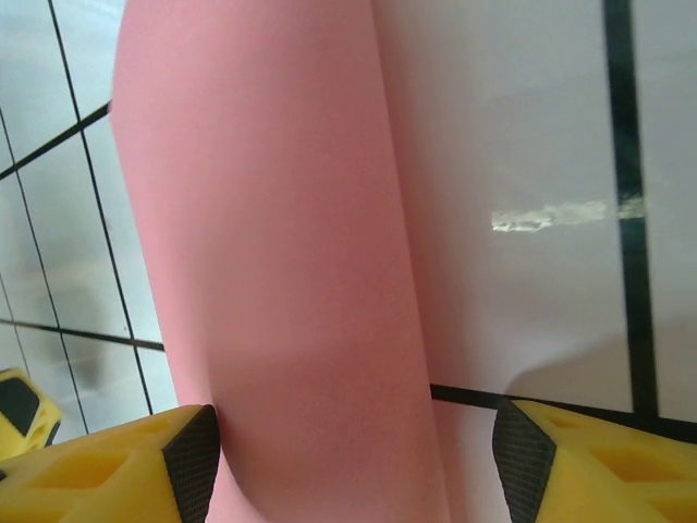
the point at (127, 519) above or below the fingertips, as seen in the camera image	below
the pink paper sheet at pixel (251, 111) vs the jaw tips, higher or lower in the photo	higher
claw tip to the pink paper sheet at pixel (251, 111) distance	6.8 cm
